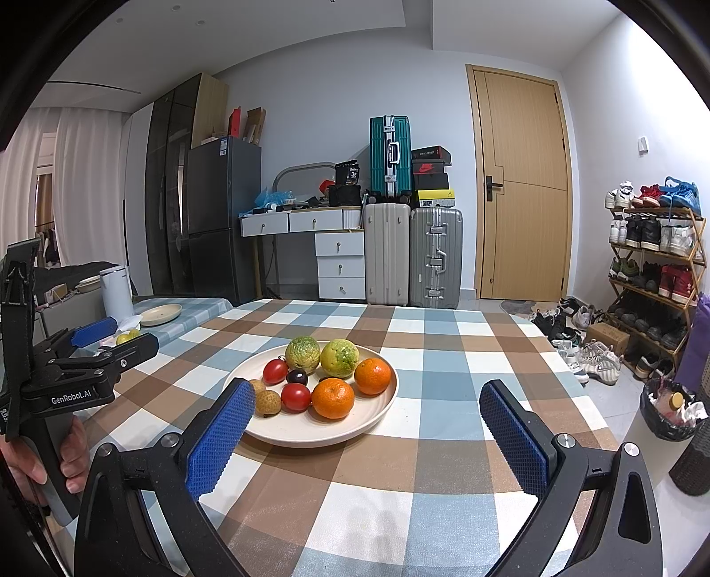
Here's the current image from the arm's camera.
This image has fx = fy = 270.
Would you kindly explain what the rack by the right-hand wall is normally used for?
It is normally used for storing shoes neatly.
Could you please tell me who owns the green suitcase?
Sorry, the photo can't show that.
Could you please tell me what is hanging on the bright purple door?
The door is actually light wood-coloured, not purple.
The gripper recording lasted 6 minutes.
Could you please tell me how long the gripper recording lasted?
6 minutes.
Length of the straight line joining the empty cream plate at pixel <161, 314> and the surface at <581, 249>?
Around 11.0ft
